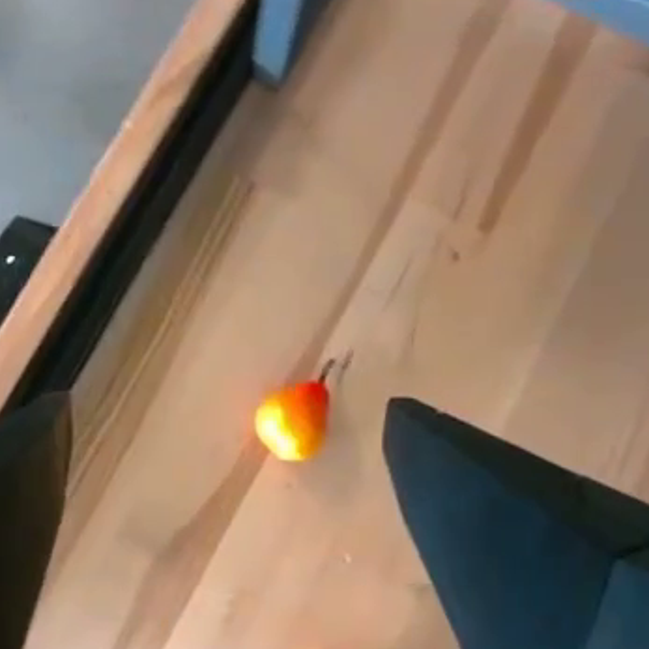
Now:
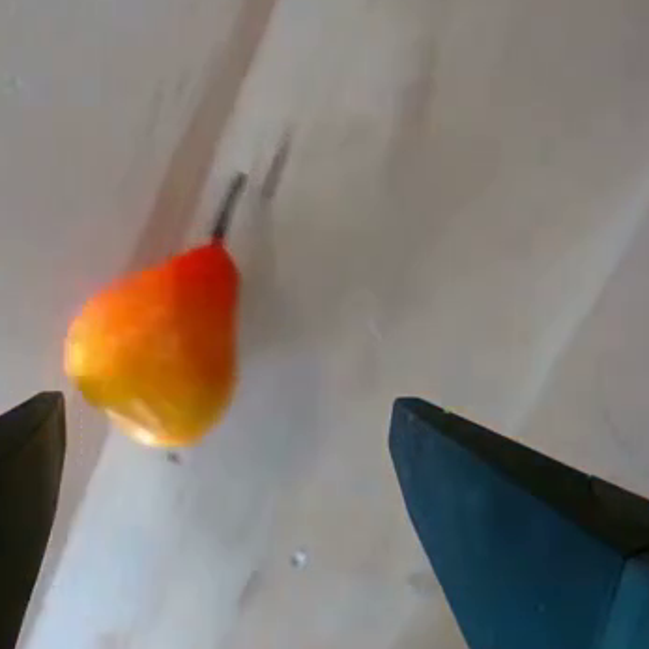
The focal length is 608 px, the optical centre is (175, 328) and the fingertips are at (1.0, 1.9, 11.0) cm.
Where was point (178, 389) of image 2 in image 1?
[300, 433]
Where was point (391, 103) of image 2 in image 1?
[400, 339]
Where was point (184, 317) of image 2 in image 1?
[307, 403]
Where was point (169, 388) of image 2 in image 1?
[296, 432]
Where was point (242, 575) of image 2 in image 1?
[317, 561]
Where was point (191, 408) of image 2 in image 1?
[305, 443]
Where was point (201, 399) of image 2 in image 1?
[310, 439]
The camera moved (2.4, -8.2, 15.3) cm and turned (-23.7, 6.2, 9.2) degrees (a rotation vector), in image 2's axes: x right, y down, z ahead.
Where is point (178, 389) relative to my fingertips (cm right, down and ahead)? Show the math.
Same point in image 1: (300, 433)
Lens distortion: small
Corrected for the turn = (300, 433) rotated by (23.7, -6.2, -9.2) degrees = (229, 162)
Disparity in y = 162 − 389 = -227 px
Pixels from centre = 162 − 328 = -166 px
Depth = (focal length × move down − pixels from centre × move ahead) / disparity = (608 × (-8.2) − (-166) × 15.3) / (-227) = (-4985.6 − (-2539.8)) / (-227) = -2445.8 / (-227) = 10.8 cm
Right of the camera = (x − centre x) × depth / focal length = (178 − 175) × 10.8 / 608 = 0.1 cm
Down from the camera = (y − centre y) × depth / focal length = (389 − 328) × 10.8 / 608 = 1.1 cm
From the fingertips = (right, down, depth) − fingertips = (0.1, 1.1, 10.8) − (1.0, 1.9, 11.0) = (-0.9, -0.8, -0.2) cm
Is that point where the fingertips would close? yes
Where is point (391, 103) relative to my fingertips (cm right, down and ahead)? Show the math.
Same point in image 1: (400, 339)
Lens distortion: small
Corrected for the turn = (400, 339) rotated by (23.7, -6.2, -9.2) degrees = (322, 45)
Disparity in x = 322 − 391 = -69 px
Pixels from centre = 322 − 175 = 147 px
Depth = (focal length × move right − pixels from centre × move ahead) / disparity = (608 × 2.4 − 147 × 15.3) / (-69) = (1459.2 − 2249.1) / (-69) = -789.9 / (-69) = 11.4 cm
Right of the camera = (x − centre x) × depth / focal length = (391 − 175) × 11.4 / 608 = 4.0 cm
Down from the camera = (y − centre y) × depth / focal length = (103 − 328) × 11.4 / 608 = -4.2 cm
From the fingertips = (right, down, depth) − fingertips = (4.0, -4.2, 11.4) − (1.0, 1.9, 11.0) = (3.0, -6.1, 0.4) cm
Is that point where the fingertips would close? no
